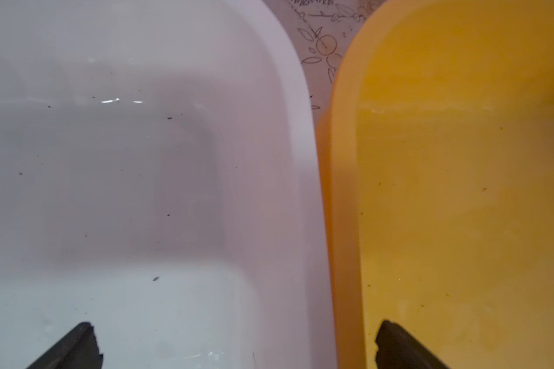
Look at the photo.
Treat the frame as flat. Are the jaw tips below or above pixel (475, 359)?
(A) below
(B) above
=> (B)
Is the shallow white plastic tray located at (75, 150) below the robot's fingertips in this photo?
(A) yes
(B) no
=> (B)
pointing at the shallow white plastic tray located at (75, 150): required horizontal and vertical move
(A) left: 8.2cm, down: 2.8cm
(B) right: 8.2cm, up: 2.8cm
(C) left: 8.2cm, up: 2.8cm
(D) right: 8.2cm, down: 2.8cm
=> (C)
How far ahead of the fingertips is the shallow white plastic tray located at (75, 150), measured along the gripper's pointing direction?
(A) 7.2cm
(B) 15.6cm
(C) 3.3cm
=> (A)
